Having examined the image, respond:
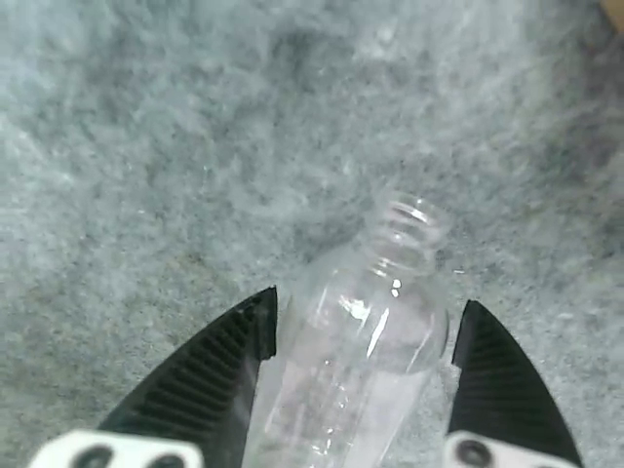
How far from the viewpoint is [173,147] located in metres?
0.115

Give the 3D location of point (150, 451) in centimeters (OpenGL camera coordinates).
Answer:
(-2.8, -3.5, -7.2)

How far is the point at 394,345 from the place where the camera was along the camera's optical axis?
0.424ft

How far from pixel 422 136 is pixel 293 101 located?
34 millimetres

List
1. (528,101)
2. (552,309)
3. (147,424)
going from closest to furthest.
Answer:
(147,424), (528,101), (552,309)

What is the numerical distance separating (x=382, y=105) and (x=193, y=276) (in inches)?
2.89

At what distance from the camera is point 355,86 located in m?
0.108

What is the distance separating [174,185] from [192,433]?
0.064 meters

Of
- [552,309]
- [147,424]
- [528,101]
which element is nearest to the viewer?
[147,424]

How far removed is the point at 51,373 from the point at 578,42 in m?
0.184

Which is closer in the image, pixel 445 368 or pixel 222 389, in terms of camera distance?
pixel 222 389

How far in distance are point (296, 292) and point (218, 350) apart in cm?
3.0

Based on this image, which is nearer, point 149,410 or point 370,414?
point 149,410

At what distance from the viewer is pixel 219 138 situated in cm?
11.4

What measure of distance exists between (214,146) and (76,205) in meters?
0.043

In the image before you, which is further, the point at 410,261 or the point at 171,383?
the point at 410,261

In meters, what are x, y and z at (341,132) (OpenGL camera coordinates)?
(0.005, 0.027, -0.113)

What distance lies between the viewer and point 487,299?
137 mm

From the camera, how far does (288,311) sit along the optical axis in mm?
128

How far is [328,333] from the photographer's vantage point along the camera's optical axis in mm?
129

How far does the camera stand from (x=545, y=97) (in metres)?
0.109

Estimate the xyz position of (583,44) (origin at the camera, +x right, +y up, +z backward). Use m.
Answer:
(0.062, 0.045, -0.104)

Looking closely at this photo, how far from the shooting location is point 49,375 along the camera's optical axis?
15.0cm
